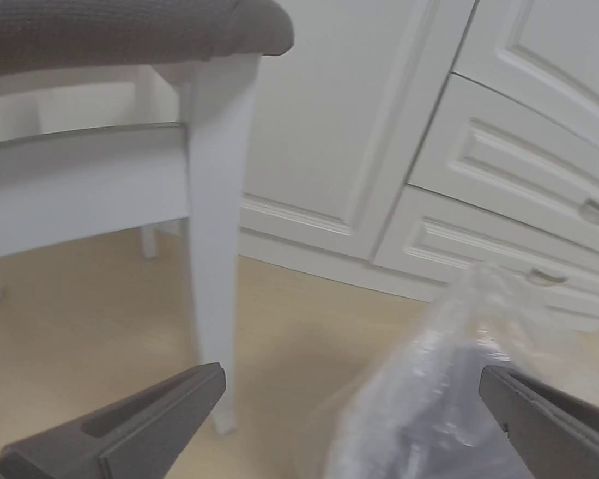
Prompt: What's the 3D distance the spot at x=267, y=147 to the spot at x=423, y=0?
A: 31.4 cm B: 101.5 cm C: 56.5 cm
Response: A: 31.4 cm

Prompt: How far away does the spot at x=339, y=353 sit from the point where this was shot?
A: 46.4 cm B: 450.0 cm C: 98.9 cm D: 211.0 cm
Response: A: 46.4 cm

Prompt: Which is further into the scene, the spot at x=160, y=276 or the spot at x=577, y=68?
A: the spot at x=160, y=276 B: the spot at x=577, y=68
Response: A: the spot at x=160, y=276

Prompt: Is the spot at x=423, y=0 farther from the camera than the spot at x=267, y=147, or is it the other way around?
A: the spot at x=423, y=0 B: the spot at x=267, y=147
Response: B: the spot at x=267, y=147

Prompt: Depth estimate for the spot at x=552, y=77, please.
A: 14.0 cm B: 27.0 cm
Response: B: 27.0 cm

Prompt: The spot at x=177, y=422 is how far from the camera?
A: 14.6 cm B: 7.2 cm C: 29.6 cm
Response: B: 7.2 cm

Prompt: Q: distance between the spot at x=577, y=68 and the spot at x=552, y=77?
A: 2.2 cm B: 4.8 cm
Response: B: 4.8 cm

